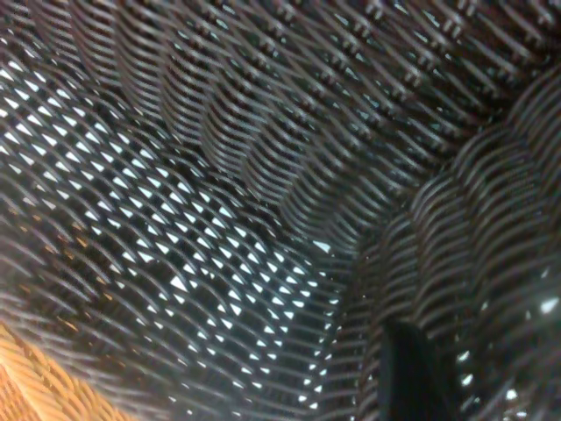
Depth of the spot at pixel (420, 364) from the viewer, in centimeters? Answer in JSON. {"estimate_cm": 10.2}
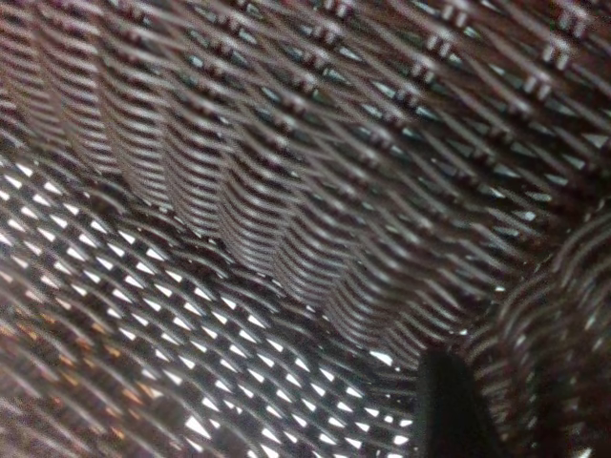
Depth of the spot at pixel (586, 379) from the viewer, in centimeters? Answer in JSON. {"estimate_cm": 12.5}
